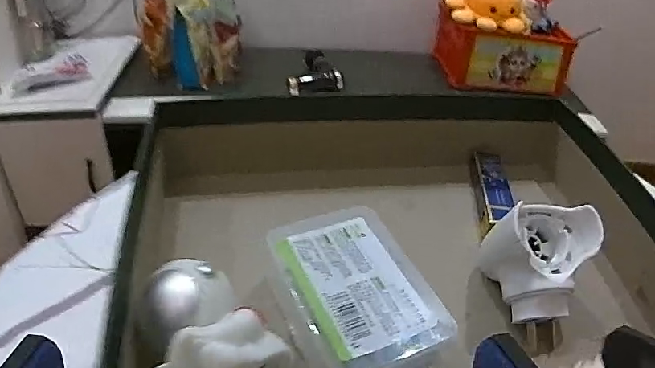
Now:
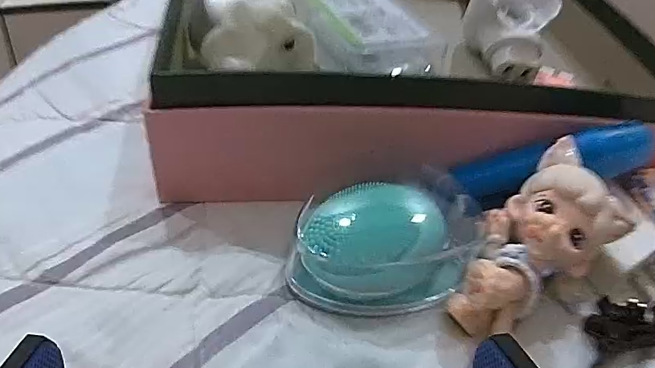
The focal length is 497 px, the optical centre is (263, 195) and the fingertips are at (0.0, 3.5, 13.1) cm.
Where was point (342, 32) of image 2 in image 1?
[328, 337]
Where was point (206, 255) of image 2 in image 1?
out of view
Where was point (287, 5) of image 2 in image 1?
[251, 322]
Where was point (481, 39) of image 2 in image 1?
[503, 276]
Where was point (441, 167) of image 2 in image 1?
out of view
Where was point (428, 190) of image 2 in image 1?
out of view
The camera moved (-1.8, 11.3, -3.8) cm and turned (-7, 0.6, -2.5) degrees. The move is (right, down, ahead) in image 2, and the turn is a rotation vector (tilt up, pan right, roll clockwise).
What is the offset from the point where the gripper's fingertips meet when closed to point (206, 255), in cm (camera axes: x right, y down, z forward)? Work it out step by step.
In image 1: out of view, so can't triangulate
Depth ~ 17.9 cm
Right of the camera = (x - centre x) * depth / focal length = (206 - 263) * 17.9 / 497 = -2.1 cm
Down from the camera = (y - centre y) * depth / focal length = (255 - 195) * 17.9 / 497 = 2.2 cm
Offset = (right, down, depth) - fingertips = (-2.1, 2.2, 17.9) - (0.0, 3.5, 13.1) = (-2.1, -1.3, 4.8) cm
Between the fingers? no
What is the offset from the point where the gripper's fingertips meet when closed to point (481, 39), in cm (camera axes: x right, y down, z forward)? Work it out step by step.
In image 1: (503, 276)
Lens distortion: too large to triangulate
Depth ~ 26.3 cm
Right of the camera ~ 12.9 cm
Down from the camera ~ -9.2 cm
Offset = (right, down, depth) - fingertips = (12.9, -9.2, 26.3) - (0.0, 3.5, 13.1) = (12.9, -12.7, 13.2) cm
Between the fingers? no
